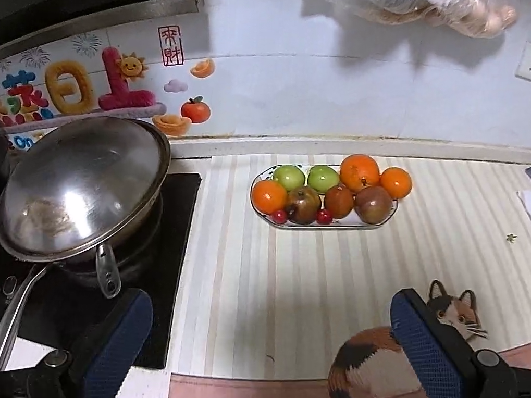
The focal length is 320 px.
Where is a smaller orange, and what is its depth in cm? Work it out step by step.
Pixel: (395, 182)
Edges: (385, 169), (408, 194)
Size in the image = √((408 − 385)² + (194 − 169)²) = 34 px
Real size ≈ 6.1 cm
Distance = focal length × real size ÷ size in the image = 320 × 6.1 ÷ 34 = 57.4 cm
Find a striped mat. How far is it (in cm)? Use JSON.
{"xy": [319, 280], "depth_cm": 49.1}
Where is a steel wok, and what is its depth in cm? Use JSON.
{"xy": [79, 186], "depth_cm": 37.8}
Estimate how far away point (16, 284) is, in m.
0.43
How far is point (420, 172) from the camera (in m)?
0.66
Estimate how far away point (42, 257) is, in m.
0.33
